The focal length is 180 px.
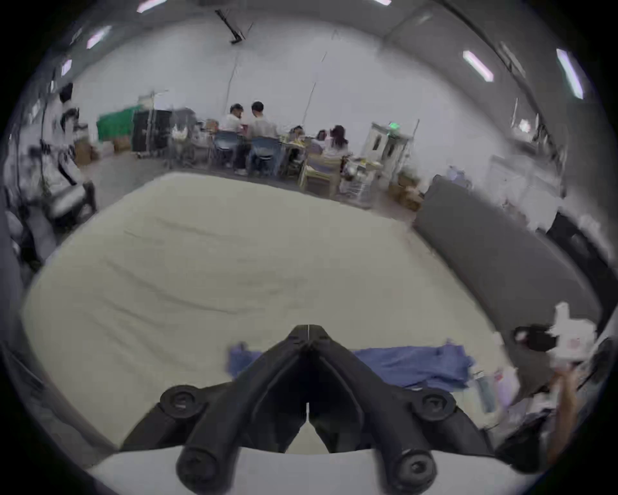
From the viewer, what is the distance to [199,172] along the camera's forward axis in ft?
9.14

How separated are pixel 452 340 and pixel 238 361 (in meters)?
0.67

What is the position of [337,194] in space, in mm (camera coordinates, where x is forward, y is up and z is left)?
(3690, 1134, -596)

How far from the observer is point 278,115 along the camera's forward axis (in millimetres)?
4564

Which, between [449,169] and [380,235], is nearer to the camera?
[380,235]

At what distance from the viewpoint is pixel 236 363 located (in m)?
0.30

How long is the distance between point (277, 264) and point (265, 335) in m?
0.26

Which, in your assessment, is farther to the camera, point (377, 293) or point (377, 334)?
point (377, 293)

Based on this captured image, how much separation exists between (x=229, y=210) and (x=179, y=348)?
2.168 feet

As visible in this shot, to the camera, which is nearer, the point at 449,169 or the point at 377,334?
the point at 377,334

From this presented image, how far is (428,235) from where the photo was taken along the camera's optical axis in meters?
1.17

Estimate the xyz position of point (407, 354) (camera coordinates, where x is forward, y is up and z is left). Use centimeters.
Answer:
(35.9, -25.8, -24.0)

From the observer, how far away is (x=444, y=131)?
4694 millimetres

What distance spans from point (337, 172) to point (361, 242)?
7.619ft

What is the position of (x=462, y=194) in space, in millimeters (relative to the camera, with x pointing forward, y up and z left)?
(862, 342, -969)

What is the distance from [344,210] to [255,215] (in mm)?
646

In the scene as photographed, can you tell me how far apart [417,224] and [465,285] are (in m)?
0.67

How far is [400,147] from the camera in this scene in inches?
211.48

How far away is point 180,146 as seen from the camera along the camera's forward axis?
96.19 inches

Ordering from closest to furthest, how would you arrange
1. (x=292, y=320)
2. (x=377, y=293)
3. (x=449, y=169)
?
(x=292, y=320), (x=377, y=293), (x=449, y=169)

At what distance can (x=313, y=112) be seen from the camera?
180.44 inches

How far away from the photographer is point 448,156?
5.26 meters

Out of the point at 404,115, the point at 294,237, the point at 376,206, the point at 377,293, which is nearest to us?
the point at 377,293
